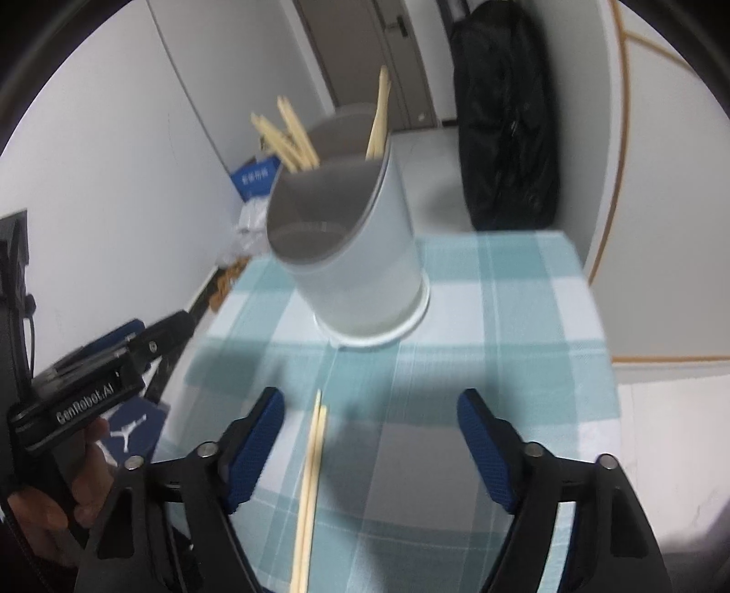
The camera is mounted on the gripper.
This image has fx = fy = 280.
Of the two, the surface at (x=370, y=519) and the surface at (x=422, y=84), which one is farther back? surface at (x=422, y=84)
Of the surface at (x=447, y=376) and the surface at (x=167, y=389), which one is farther from the camera? surface at (x=167, y=389)
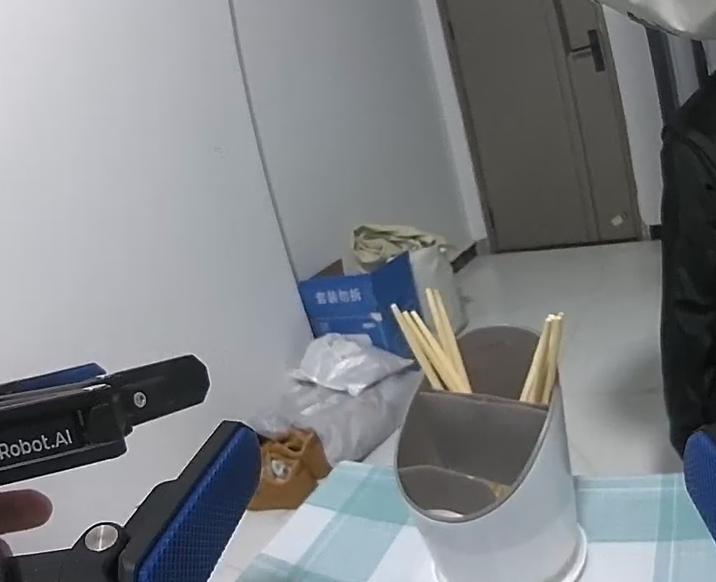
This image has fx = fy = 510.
Of the two, the surface at (x=580, y=286) and the surface at (x=144, y=158), which one is farther back? surface at (x=580, y=286)
Of the surface at (x=421, y=9) and the surface at (x=561, y=414), which one is farther from the camera? surface at (x=421, y=9)
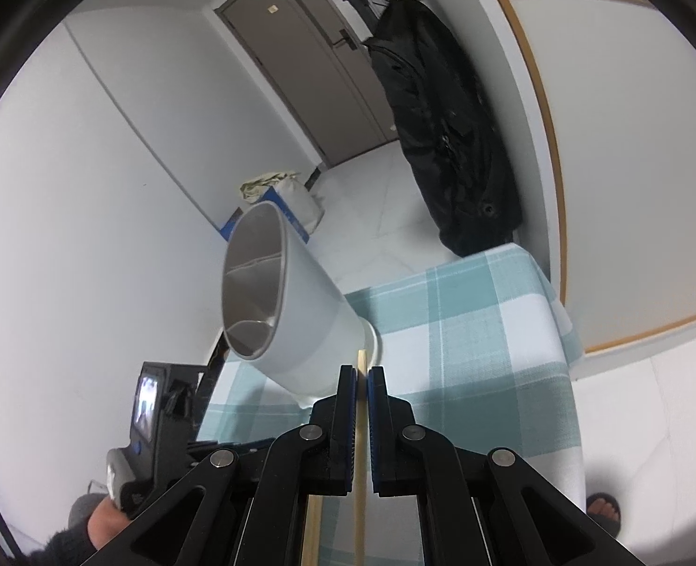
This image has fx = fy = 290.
Of the two, the surface at (x=492, y=82) and the surface at (x=567, y=279), which one is farther back? surface at (x=567, y=279)
Of the surface at (x=470, y=77) and the surface at (x=501, y=191), which one is farther from the camera? surface at (x=501, y=191)
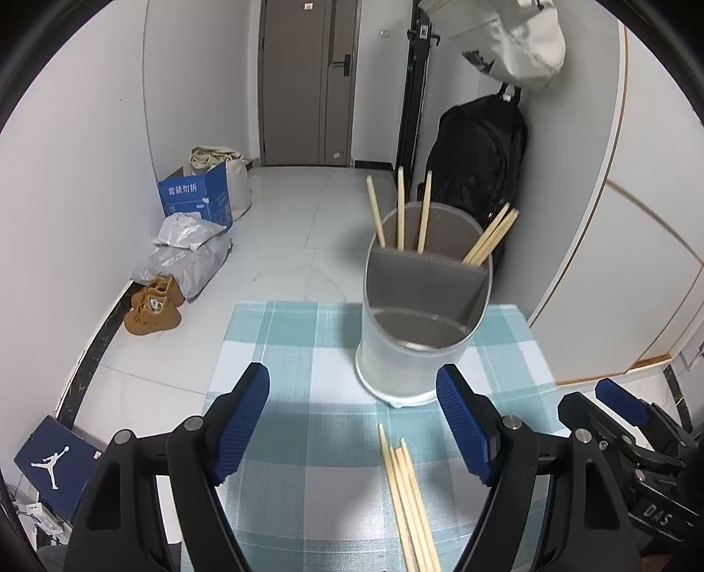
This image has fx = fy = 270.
Of the two, the surface at (x=248, y=156) and the surface at (x=346, y=311), which one is farther back? surface at (x=248, y=156)
Of the surface at (x=510, y=423) and the surface at (x=432, y=310), which one is farther from the camera? surface at (x=432, y=310)
